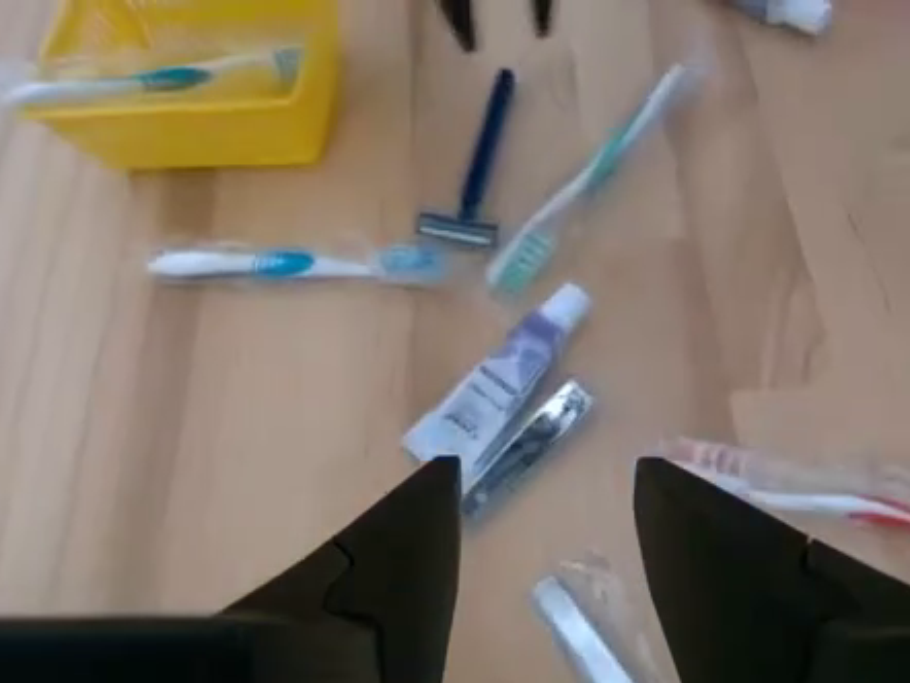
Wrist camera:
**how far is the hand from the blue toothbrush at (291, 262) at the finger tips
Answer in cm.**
Around 25.4 centimetres to the blue toothbrush at (291, 262).

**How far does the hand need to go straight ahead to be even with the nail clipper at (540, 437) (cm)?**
Approx. 15.7 centimetres.

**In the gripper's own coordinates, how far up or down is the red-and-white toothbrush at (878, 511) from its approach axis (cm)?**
Go 8.0 centimetres down.

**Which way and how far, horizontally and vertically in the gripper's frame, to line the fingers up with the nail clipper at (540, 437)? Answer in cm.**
In the gripper's own frame, pointing the fingers straight at the nail clipper at (540, 437) calls for a shift of 1.0 centimetres right and 6.3 centimetres down.

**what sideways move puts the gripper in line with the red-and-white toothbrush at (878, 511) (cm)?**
Roughly 13.8 centimetres right for the red-and-white toothbrush at (878, 511).

